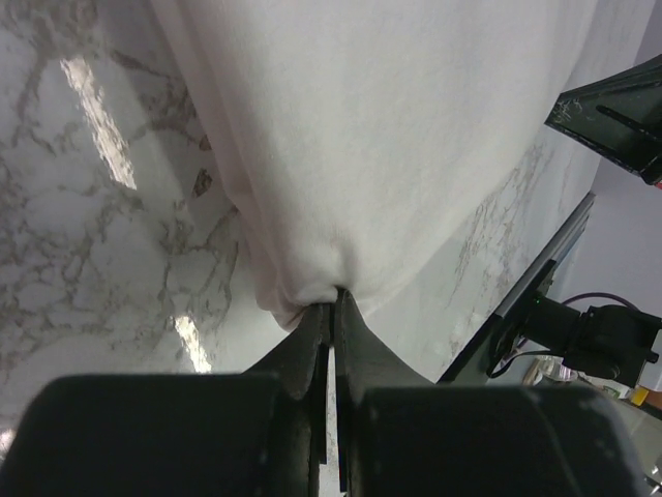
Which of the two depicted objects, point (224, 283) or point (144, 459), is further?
point (224, 283)

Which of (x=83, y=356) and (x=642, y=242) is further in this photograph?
(x=642, y=242)

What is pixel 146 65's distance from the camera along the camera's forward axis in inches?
3.78

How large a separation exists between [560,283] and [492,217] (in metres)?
0.533

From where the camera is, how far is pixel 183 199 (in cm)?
11.6

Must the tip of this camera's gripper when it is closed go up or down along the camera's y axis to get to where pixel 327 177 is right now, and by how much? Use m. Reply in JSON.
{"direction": "up", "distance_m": 0.042}

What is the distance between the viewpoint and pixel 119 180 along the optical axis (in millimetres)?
101

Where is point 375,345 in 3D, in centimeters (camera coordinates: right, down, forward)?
(0.9, 2.2, 9.5)

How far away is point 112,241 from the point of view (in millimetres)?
105

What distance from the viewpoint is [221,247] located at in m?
0.133

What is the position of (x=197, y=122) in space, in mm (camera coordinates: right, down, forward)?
(-39, -35, 111)

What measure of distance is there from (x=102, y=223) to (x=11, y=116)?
3.0cm

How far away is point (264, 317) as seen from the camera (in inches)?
6.39

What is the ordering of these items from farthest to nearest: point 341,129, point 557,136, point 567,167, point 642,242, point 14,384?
point 642,242, point 567,167, point 557,136, point 341,129, point 14,384

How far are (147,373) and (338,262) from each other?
71mm

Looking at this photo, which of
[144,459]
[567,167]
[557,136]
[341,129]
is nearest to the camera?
[144,459]

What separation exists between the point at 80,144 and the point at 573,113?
28.8 centimetres

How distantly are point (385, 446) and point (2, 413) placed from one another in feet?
0.375

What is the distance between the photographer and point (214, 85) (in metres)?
0.105

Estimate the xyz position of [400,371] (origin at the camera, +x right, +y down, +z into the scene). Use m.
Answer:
(0.013, 0.024, 0.080)

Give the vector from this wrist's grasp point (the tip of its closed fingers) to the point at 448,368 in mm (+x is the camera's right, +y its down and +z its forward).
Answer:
(114, 100, 257)

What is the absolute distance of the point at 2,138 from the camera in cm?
8.1

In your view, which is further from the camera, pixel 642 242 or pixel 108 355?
pixel 642 242

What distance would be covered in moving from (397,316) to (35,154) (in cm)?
21.2

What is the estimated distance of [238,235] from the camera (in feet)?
0.448

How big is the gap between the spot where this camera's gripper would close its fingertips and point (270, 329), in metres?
0.035

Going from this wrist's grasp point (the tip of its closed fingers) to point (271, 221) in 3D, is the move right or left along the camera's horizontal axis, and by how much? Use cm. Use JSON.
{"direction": "left", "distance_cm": 1.8}
